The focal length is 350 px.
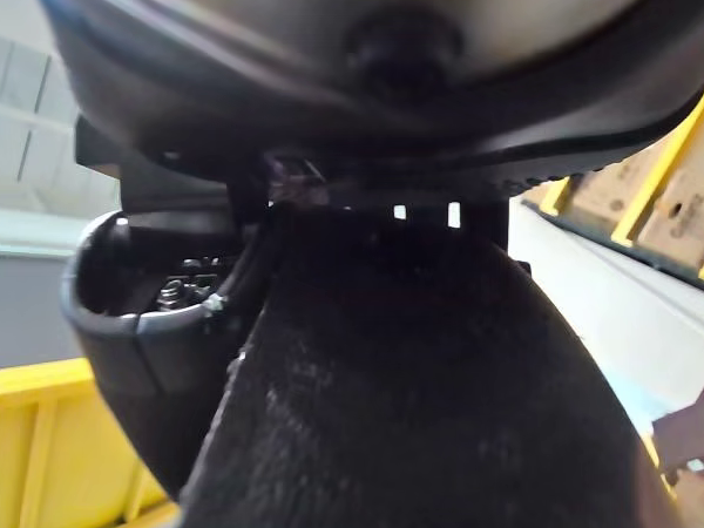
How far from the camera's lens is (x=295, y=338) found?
0.066 m

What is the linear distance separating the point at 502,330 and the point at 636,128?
4.4 centimetres

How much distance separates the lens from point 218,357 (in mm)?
69

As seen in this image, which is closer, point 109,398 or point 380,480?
point 380,480

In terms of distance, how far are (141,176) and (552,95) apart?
0.079 metres

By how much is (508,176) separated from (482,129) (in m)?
0.015

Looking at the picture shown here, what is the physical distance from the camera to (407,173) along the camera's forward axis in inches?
2.62

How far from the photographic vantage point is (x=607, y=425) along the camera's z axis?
6.1 centimetres

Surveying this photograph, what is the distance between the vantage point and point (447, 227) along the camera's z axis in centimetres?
9.1

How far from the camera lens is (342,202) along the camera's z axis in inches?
3.04

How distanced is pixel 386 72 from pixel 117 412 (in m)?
0.086

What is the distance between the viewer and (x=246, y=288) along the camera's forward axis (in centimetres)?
7.2

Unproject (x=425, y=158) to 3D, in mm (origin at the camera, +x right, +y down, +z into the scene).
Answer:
(13, -19, 63)

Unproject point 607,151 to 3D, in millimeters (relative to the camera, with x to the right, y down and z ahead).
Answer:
(48, -21, 64)

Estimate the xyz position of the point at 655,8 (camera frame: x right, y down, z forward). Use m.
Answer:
(0.041, -0.034, 0.045)

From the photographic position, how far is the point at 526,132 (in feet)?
0.193

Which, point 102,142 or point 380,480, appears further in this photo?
point 102,142

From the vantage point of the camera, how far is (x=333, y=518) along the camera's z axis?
0.047m

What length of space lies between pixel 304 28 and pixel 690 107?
2.70 inches

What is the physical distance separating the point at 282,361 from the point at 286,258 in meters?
0.024
